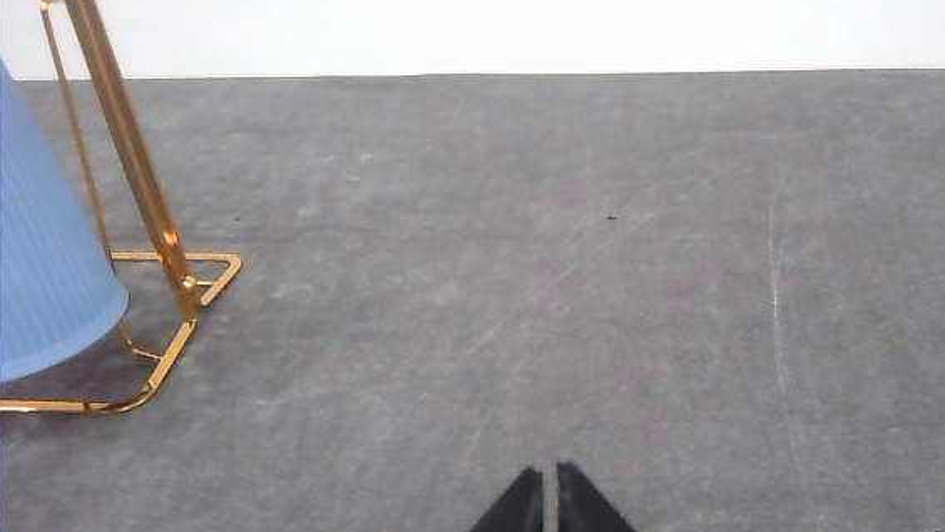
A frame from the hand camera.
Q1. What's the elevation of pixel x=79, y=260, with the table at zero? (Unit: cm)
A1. 6.8

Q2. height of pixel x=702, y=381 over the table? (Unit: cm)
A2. 0.0

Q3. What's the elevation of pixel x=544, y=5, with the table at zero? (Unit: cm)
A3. 5.7

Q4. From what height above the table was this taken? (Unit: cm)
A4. 20.4

